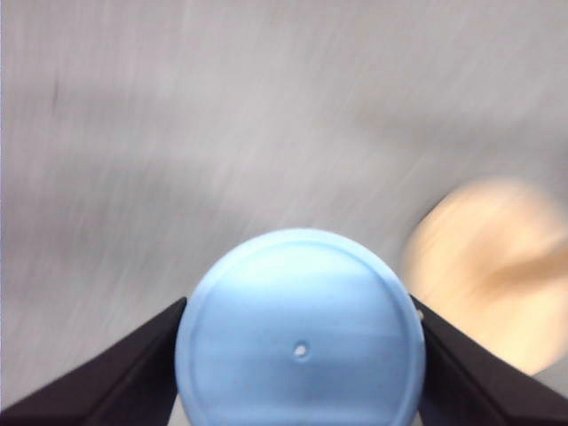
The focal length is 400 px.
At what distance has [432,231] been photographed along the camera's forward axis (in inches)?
13.45

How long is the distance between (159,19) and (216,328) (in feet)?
1.11

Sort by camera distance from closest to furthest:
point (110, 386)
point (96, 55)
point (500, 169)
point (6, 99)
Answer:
point (110, 386)
point (6, 99)
point (96, 55)
point (500, 169)

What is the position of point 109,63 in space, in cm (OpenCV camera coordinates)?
(-15.0, -12.0, 32.8)

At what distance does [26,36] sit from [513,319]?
0.45 m

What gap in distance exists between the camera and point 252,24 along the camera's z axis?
1.223ft

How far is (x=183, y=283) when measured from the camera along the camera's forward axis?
0.952ft

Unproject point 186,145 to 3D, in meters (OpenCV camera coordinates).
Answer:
(-0.087, -0.053, 0.323)

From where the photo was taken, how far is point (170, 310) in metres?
0.11

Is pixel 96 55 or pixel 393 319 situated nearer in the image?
pixel 393 319

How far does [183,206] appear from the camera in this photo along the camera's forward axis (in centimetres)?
30.7

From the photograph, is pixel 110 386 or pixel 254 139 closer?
pixel 110 386

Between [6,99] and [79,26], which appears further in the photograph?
[79,26]

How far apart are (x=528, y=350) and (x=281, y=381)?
31.6cm

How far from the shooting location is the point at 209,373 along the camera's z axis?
0.09 m

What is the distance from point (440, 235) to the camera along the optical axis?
34.1cm

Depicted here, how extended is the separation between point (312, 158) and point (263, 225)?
7.6 centimetres

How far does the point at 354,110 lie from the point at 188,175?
16.3 centimetres

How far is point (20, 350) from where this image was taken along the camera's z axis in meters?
0.25

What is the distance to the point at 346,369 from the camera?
91 millimetres

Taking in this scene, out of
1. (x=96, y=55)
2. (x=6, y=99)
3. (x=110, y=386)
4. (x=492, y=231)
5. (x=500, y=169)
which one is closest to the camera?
(x=110, y=386)

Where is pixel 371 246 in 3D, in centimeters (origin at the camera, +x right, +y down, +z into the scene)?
(6.3, 2.8, 33.6)

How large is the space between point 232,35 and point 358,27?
0.13 m
